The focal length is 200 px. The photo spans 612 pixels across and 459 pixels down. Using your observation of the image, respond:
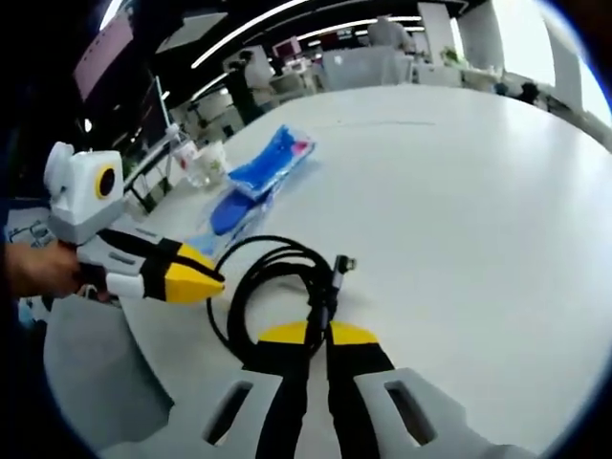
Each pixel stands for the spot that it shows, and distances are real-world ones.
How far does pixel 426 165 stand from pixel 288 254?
0.217 meters

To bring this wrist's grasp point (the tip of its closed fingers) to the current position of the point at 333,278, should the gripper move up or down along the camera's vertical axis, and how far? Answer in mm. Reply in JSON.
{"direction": "up", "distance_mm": 24}

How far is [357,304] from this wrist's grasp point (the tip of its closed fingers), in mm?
31

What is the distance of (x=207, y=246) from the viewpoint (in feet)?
0.792

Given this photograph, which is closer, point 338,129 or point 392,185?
point 392,185

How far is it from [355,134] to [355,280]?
317 mm

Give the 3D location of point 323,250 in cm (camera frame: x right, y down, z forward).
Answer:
(0.8, 1.7, 19.6)

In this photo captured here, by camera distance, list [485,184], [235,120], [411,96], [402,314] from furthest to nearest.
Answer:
1. [235,120]
2. [411,96]
3. [485,184]
4. [402,314]

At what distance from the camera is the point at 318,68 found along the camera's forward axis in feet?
11.212

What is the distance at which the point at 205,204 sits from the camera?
14.20 inches

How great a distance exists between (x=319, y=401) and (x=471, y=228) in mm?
201

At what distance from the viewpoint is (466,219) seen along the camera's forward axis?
0.165 m

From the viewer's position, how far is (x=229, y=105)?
397.8 centimetres

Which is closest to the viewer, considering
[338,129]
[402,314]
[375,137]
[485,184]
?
[402,314]

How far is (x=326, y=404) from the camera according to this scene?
102mm

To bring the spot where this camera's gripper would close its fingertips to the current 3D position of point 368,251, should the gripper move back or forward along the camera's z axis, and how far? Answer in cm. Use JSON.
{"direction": "forward", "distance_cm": 5.3}

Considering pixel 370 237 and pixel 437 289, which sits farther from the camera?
pixel 370 237

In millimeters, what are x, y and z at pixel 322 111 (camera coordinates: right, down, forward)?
(25, -397, 579)

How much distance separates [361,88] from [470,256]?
0.946 meters

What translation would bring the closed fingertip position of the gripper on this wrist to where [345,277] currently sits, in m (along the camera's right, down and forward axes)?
(0.015, -0.017, 0.041)

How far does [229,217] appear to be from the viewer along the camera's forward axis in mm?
267

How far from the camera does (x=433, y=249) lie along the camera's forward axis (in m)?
0.159

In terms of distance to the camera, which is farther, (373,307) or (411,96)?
(411,96)

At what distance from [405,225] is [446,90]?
2.629ft

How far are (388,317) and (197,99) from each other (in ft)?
19.528

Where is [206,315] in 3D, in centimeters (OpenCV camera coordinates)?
(-11.6, 8.8, 18.1)

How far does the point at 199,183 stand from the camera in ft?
1.425
